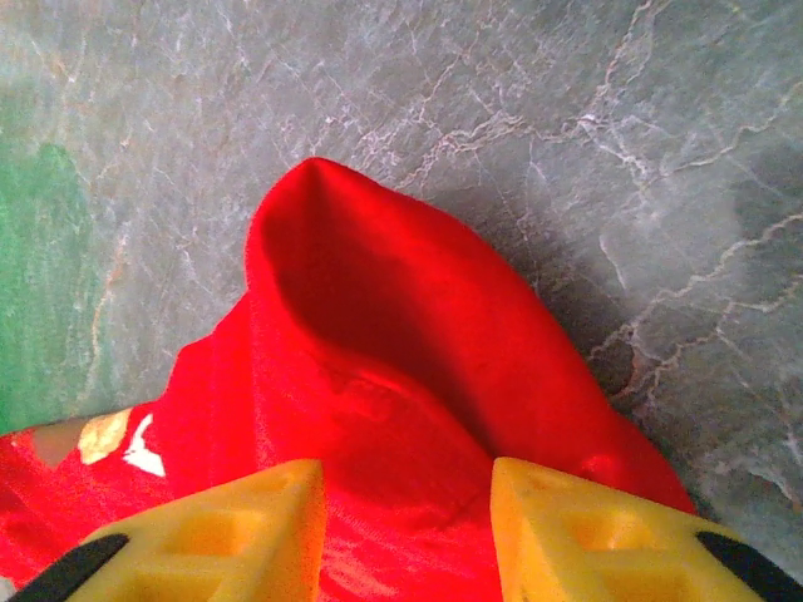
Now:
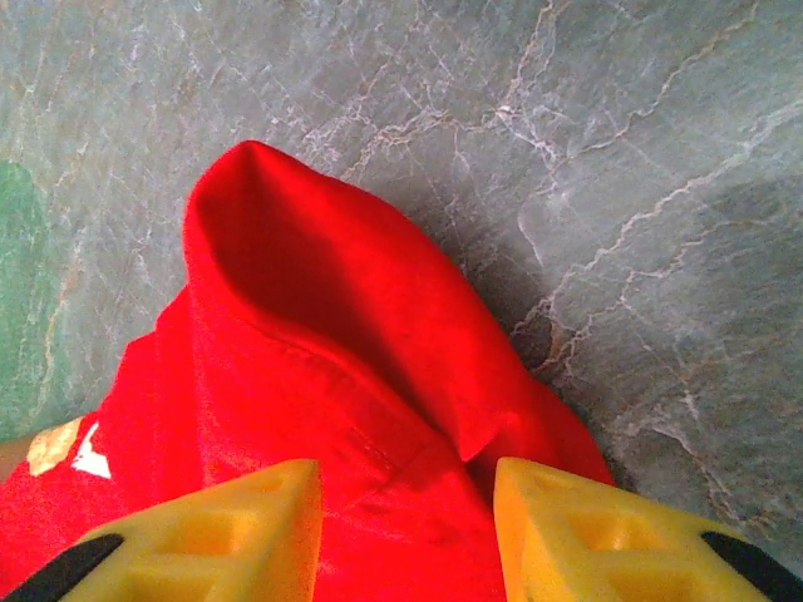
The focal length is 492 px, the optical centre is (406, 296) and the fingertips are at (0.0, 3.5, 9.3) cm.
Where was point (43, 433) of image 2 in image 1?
[93, 421]
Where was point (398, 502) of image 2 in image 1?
[462, 538]
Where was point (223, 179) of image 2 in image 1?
[289, 200]
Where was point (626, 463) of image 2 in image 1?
[713, 502]
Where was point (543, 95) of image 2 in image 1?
[635, 105]
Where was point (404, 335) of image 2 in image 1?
[479, 365]
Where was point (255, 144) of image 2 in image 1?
[320, 161]
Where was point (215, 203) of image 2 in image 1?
[279, 225]
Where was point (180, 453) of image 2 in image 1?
[235, 463]
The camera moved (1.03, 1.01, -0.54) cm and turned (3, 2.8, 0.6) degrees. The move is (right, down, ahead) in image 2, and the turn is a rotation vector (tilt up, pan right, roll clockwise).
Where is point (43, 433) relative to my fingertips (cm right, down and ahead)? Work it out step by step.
Same point in image 1: (93, 421)
Lens distortion: small
With the camera's turn undone = (93, 421) rotated by (-3, -2.8, -0.6) degrees = (54, 457)
Parallax in y = 457 - 433 = 24 px
Pixels from centre = 457 - 296 = 161 px
Depth = (focal length · move down - pixels from centre · move ahead) / parallax = (492 · 1.01 - 161 · (-0.54)) / 24 = (496.92 - (-86.94)) / 24 = 583.86 / 24 = 24.3 cm
Right of the camera ≈ -18.2 cm
Down from the camera ≈ 6.8 cm
From the fingertips = (right, down, depth) - fingertips = (-18.2, 6.8, 24.3) - (0.0, 3.5, 9.3) = (-18.2, 3.3, 15.0) cm
Is that point where the fingertips would close? no
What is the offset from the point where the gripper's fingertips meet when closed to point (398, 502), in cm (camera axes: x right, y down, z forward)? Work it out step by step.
Same point in image 1: (462, 538)
Lens distortion: small
With the camera's turn undone = (462, 538) rotated by (-3, -2.8, -0.6) degrees = (442, 569)
Parallax in y = 569 - 502 = 67 px
Pixels from centre = 569 - 296 = 273 px
Depth = (focal length · move down - pixels from centre · move ahead) / parallax = (492 · 1.01 - 273 · (-0.54)) / 67 = (496.92 - (-147.42)) / 67 = 644.34 / 67 = 9.6 cm
Right of the camera = (x - centre x) · depth / focal length = (398 - 406) · 9.6 / 492 = -0.2 cm
Down from the camera = (y - centre y) · depth / focal length = (502 - 296) · 9.6 / 492 = 4.0 cm
From the fingertips = (right, down, depth) - fingertips = (-0.2, 4.0, 9.6) - (0.0, 3.5, 9.3) = (-0.2, 0.5, 0.3) cm
Is that point where the fingertips would close? yes
